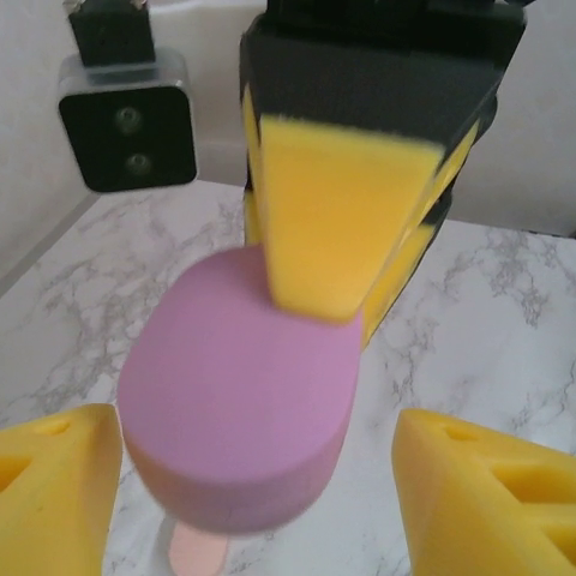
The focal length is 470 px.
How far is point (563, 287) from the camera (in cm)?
55.3
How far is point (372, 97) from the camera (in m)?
0.09
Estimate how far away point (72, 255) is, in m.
0.62
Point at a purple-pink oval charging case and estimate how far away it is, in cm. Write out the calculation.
Pixel: (237, 387)
Edge pixels: (164, 507), (295, 317)
Size in the image = √((295 − 164)² + (507 − 317)²) = 231 px
Actual size ≈ 3.8 cm
Depth = focal length × actual size ÷ size in the image = 470 × 3.8 ÷ 231 = 7.7 cm
